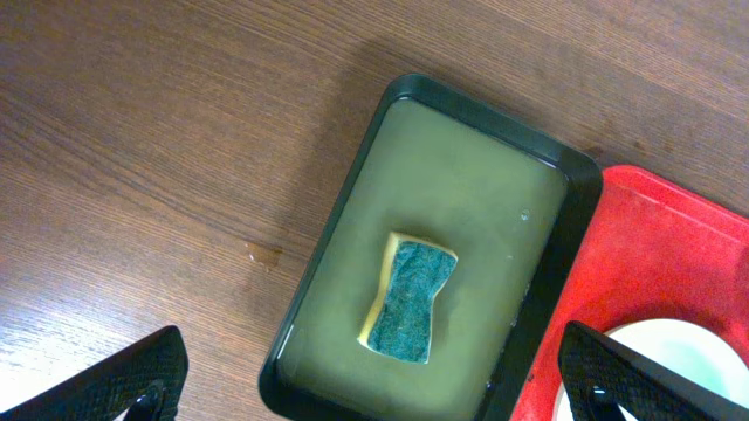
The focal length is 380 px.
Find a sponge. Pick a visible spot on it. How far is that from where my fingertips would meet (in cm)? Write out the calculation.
Where the fingertips would meet: at (371, 345), depth ≈ 9.5 cm
Sponge: at (419, 263), depth ≈ 29.1 cm
Forward = object depth - fingertip depth = 29.1 - 9.5 = 19.6 cm
Right of the fingertips ≈ 3.5 cm
Down from the fingertips ≈ 0.6 cm
Straight-line distance = sqrt(forward^2 + right^2 + down^2) = sqrt(19.6^2 + 3.5^2 + 0.6^2) = 19.9 cm
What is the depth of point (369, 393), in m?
0.313
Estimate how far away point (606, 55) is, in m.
0.348
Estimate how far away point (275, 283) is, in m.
0.311
